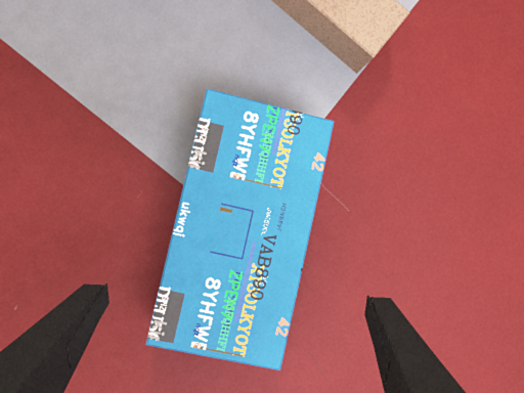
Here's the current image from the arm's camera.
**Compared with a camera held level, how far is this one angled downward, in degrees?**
82

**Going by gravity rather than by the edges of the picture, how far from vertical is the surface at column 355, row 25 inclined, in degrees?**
90

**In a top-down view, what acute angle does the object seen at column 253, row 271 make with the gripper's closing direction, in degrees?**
80

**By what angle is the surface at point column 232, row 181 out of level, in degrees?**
0

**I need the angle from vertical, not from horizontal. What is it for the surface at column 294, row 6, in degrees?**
0

